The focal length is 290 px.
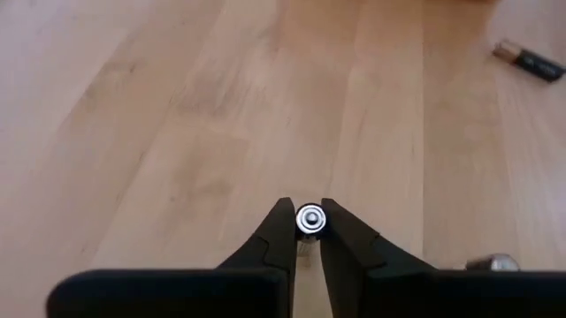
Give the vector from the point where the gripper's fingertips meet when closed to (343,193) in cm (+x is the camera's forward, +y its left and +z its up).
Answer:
(3.6, -1.9, 0.3)

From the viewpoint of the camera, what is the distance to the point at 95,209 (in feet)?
0.43

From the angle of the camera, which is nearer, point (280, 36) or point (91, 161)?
point (91, 161)

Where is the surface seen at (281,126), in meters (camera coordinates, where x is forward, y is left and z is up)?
(0.160, 0.002, 0.020)

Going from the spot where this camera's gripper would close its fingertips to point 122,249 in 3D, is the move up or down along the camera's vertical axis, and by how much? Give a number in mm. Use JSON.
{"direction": "down", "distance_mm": 19}

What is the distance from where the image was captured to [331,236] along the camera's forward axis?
82mm

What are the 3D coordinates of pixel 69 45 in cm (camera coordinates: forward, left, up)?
(17.2, 13.1, 7.1)

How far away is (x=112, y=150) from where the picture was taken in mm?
144

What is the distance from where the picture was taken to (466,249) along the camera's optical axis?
0.14 metres

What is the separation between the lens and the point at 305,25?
199 mm

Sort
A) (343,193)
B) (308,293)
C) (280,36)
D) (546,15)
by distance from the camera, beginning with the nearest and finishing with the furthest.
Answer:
(308,293), (343,193), (280,36), (546,15)

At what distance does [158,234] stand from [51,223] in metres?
0.05

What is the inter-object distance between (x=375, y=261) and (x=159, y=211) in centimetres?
10.6

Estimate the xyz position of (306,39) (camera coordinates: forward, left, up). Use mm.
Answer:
(193, -14, 83)

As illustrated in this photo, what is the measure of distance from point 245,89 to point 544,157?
0.18 metres

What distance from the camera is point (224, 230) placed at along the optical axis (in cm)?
13.2

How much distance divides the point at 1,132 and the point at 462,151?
0.807 ft

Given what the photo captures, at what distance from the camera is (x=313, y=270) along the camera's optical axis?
127 millimetres

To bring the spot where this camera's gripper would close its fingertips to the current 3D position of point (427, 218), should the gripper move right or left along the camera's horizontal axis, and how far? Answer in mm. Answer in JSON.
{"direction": "right", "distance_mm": 62}

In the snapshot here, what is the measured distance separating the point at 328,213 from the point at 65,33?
0.651 feet

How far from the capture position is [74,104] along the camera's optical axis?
15.4cm

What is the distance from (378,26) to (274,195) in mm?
151

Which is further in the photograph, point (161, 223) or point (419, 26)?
point (419, 26)

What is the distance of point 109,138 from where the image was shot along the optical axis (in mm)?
147

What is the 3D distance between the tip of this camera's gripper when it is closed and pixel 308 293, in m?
0.04

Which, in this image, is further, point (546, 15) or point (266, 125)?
point (546, 15)

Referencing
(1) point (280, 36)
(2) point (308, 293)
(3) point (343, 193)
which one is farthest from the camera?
(1) point (280, 36)
